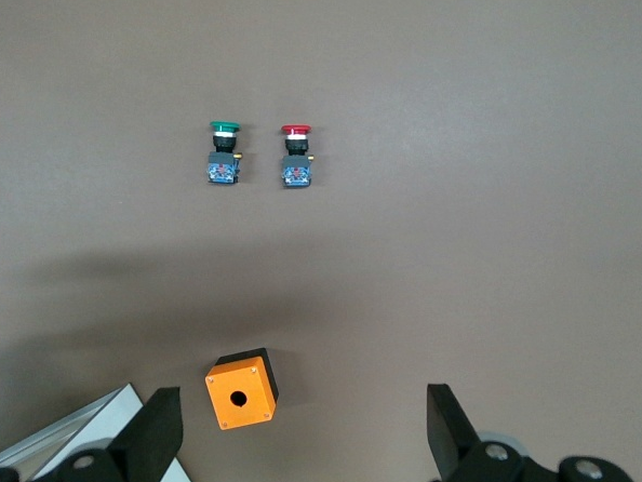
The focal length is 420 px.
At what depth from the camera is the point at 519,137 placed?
21.26 inches

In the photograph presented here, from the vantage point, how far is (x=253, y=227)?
0.58 metres

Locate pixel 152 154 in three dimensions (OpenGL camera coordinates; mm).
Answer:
(-228, 118, -572)

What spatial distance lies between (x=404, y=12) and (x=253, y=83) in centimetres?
21.4

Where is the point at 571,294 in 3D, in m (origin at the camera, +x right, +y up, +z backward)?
(0.347, -0.074, -0.567)

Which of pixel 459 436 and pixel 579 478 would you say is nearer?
pixel 579 478

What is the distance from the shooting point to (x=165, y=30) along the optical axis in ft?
1.79

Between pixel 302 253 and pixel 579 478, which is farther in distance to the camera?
pixel 302 253

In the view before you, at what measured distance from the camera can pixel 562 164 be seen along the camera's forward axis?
1.777 ft

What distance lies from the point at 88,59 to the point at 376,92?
1.261 feet

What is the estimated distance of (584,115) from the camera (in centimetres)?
53.0

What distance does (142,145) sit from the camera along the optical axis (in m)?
0.57

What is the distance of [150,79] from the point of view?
557 mm

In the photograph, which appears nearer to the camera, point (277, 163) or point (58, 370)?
point (277, 163)

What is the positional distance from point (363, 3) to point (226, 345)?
497mm

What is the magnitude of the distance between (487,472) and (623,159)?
59.0cm

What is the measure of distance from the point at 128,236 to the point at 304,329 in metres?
0.28

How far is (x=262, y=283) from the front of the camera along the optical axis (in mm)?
591

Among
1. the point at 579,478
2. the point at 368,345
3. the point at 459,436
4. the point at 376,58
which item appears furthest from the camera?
the point at 368,345

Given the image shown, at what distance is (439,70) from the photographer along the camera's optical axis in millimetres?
533

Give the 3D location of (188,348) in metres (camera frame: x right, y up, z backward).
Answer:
(-0.192, -0.156, -0.611)

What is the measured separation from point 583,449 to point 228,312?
0.56 metres

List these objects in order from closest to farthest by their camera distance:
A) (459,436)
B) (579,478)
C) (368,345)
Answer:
(579,478) → (459,436) → (368,345)
